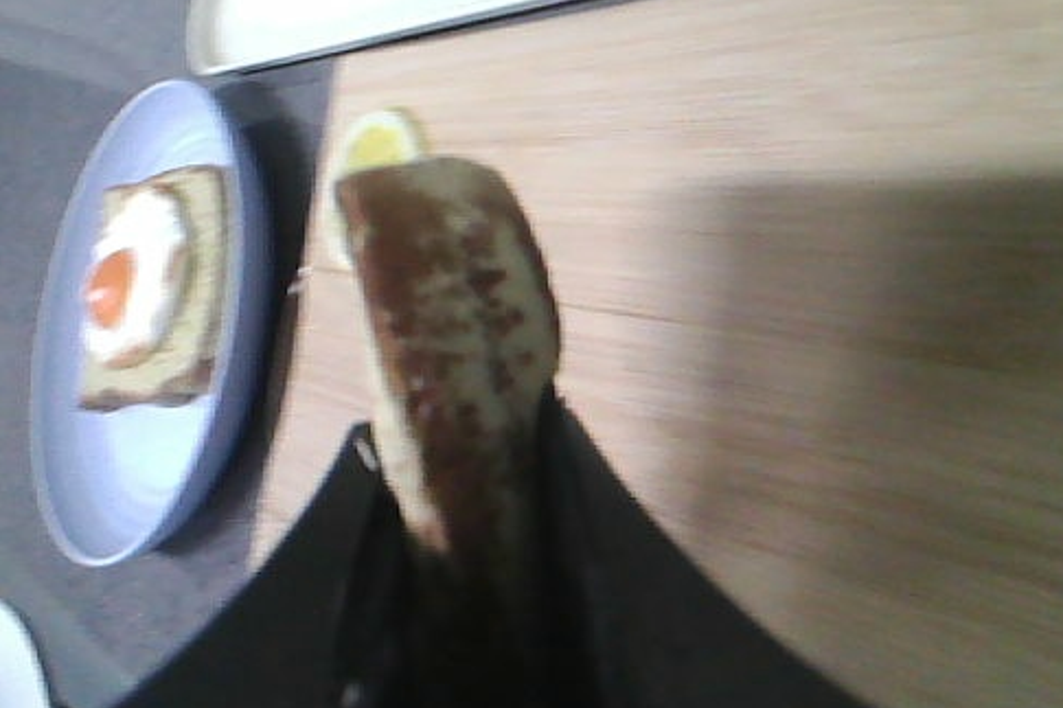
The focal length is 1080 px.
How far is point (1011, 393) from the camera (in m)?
0.20
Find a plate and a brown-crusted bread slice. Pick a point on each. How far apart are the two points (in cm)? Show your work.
Plate: at (126, 474), depth ≈ 51.3 cm
Brown-crusted bread slice: at (174, 371), depth ≈ 45.1 cm
Gap across the image ≈ 7.0 cm
Depth gap = 51.3 - 45.1 = 6.2 cm
Distance = √(gap across the image² + depth gap²) = √(7.0² + 6.2²) = 9.4 cm
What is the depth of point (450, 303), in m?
0.10
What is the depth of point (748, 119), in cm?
25.5
